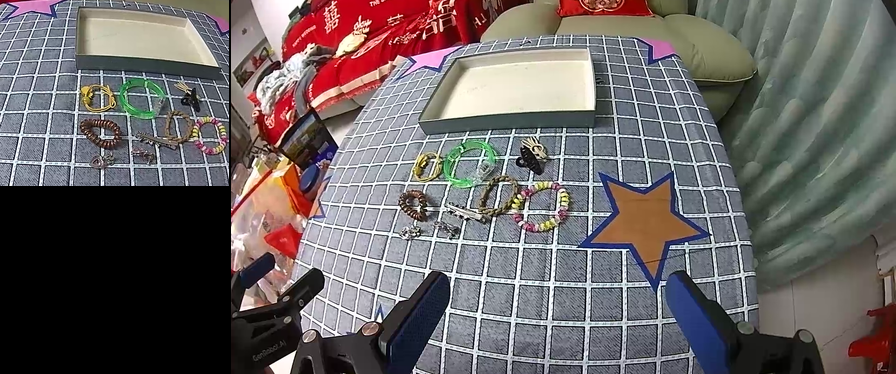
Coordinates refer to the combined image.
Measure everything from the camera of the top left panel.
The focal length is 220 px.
Q1. Does the camera see the table at 28,178 from a shorter distance than the silver clip at 155,140?
A1. Yes

Q2. So how far away from us is the shallow tray at 148,66 in this picture (cm)? Just the number.
A2. 40.2

Q3. The small silver heart charm at 101,161: less than 20 centimeters from camera?
A3. No

